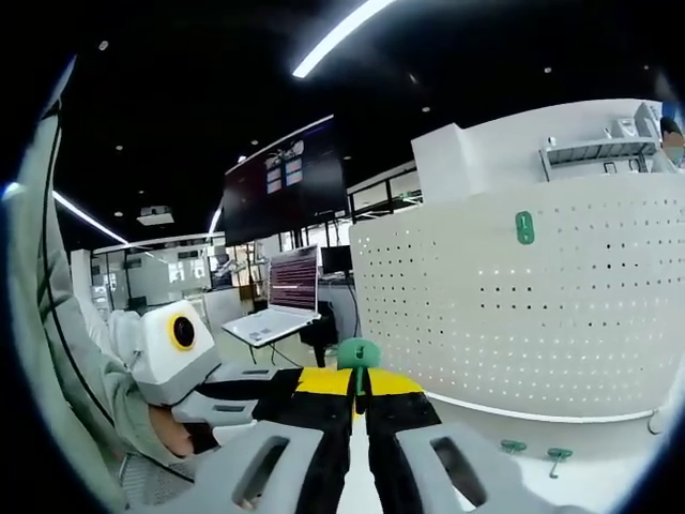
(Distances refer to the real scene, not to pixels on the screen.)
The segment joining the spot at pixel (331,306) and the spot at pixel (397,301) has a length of 229 centimeters.
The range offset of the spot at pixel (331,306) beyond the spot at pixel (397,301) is 222 centimeters.
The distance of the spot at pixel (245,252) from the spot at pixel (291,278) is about 385 centimeters.
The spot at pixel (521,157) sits 190 centimeters from the camera.
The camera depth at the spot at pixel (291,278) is 84 centimeters.
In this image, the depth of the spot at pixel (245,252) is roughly 416 centimeters.
